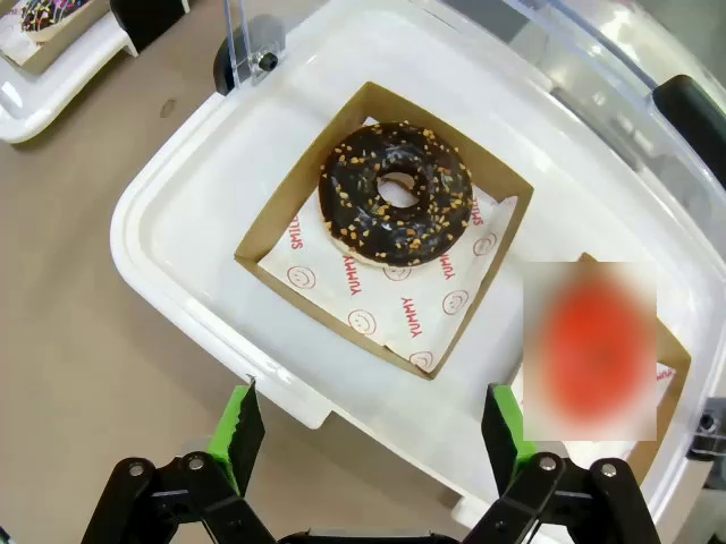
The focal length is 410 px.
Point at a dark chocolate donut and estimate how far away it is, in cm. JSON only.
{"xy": [389, 235], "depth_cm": 22.1}
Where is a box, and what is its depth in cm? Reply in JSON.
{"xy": [374, 101], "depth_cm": 24.8}
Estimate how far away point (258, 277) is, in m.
0.215
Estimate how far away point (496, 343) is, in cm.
25.5
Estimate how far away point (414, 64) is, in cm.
27.9
